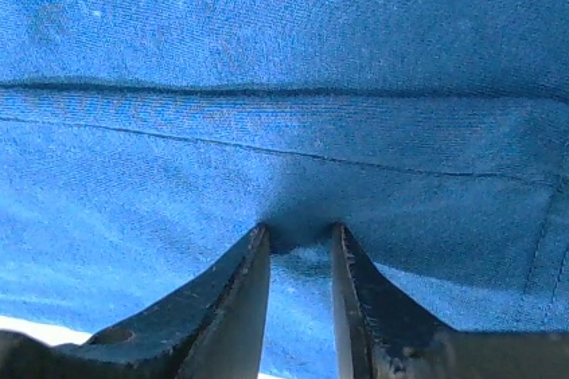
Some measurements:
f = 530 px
Do you know how far the fingertips are from the blue cloth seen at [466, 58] in inches? Round it. Answer: About 3 inches.
